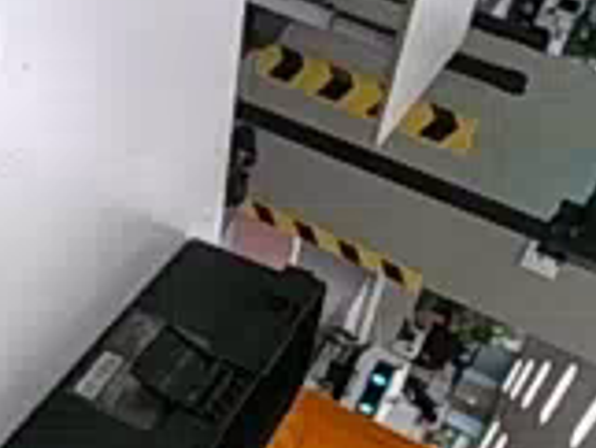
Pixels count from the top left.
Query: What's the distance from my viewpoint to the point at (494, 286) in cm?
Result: 288
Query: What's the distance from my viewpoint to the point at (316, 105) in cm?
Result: 280
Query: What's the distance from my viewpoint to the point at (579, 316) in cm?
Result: 279
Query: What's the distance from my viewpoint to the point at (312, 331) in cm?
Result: 83
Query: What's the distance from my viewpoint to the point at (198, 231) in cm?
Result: 82
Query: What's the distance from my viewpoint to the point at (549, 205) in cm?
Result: 264
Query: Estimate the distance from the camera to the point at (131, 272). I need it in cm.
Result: 71
